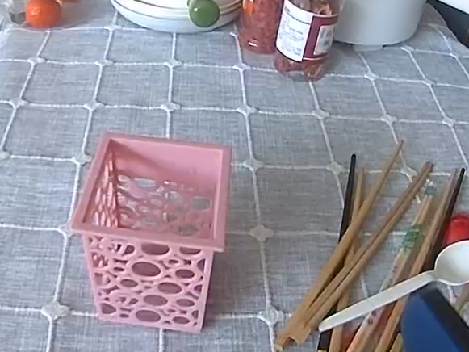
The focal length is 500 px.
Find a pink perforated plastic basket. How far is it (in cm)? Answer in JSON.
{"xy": [153, 203], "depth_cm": 32.3}
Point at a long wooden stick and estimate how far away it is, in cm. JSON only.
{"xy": [359, 261], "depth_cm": 34.3}
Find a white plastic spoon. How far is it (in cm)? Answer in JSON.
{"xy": [462, 261], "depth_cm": 34.2}
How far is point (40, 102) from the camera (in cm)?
45.8
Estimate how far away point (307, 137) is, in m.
0.449
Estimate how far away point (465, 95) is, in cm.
51.3
